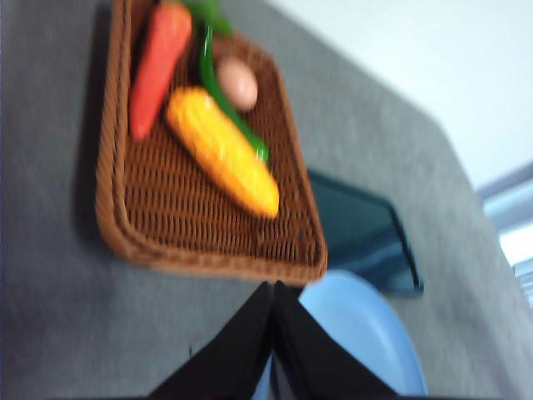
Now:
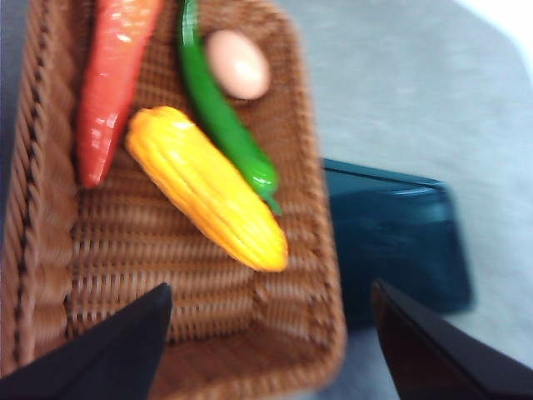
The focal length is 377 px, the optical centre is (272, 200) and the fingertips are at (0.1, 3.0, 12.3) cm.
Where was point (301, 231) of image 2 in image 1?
[289, 189]
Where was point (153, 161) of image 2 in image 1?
[186, 122]
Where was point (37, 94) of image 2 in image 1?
[119, 74]
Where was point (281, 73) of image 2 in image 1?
[269, 92]
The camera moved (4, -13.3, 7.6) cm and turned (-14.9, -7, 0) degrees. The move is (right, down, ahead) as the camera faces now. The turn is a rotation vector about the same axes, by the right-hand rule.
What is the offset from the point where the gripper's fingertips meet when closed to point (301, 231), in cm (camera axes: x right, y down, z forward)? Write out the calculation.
Match in image 1: (289, 189)
Lens distortion: small
Corrected for the turn = (289, 189) rotated by (14.9, 7, 0) degrees = (338, 87)
Shift in y = 87 − 231 = -144 px
Pixels from centre = 87 − 200 = -113 px
Depth = (focal length × move down − pixels from centre × move ahead) ÷ shift = (377 × (-13.3) − (-113) × 7.6) ÷ (-144) = (-5014.1 − (-858.8)) ÷ (-144) = -4155.3 ÷ (-144) = 28.9 cm
Right of the camera = (x − centre x) × depth ÷ focal length = (301 − 272) × 28.9 ÷ 377 = 2.2 cm
Down from the camera = (y − centre y) × depth ÷ focal length = (231 − 200) × 28.9 ÷ 377 = 2.4 cm
Offset = (right, down, depth) − fingertips = (2.2, 2.4, 28.9) − (0.1, 3.0, 12.3) = (2.1, -0.6, 16.6) cm
Between the fingers? no
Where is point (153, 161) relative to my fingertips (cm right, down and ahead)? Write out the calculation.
Match in image 1: (186, 122)
Lens distortion: small
Corrected for the turn = (186, 122) rotated by (14.9, 7, 0) degrees = (228, 14)
Shift in y = 14 − 161 = -147 px
Pixels from centre = 14 − 200 = -186 px
Depth = (focal length × move down − pixels from centre × move ahead) ÷ shift = (377 × (-13.3) − (-186) × 7.6) ÷ (-147) = (-5014.1 − (-1413.6)) ÷ (-147) = -3600.5 ÷ (-147) = 24.5 cm
Right of the camera = (x − centre x) × depth ÷ focal length = (153 − 272) × 24.5 ÷ 377 = -7.7 cm
Down from the camera = (y − centre y) × depth ÷ focal length = (161 − 200) × 24.5 ÷ 377 = -2.5 cm
Offset = (right, down, depth) − fingertips = (-7.7, -2.5, 24.5) − (0.1, 3.0, 12.3) = (-7.8, -5.5, 12.2) cm
Between the fingers? no
